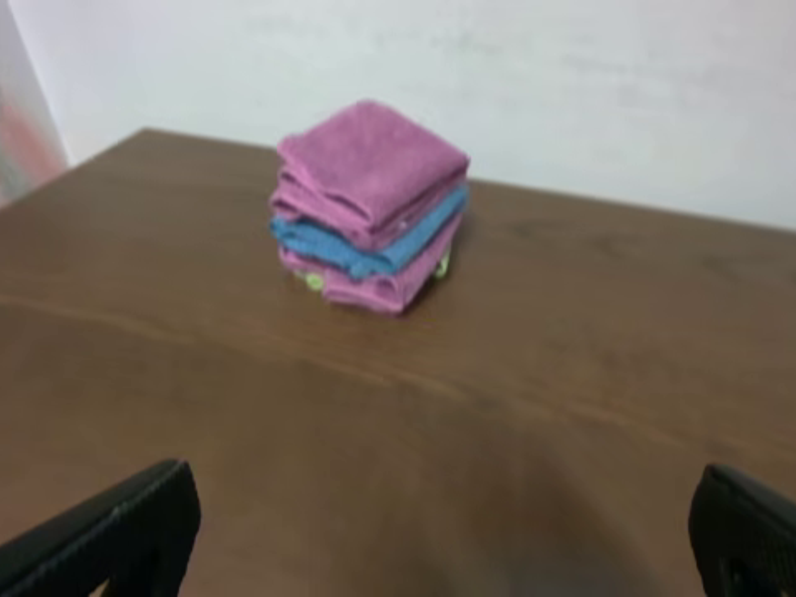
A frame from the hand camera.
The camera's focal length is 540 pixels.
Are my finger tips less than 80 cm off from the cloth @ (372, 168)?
yes

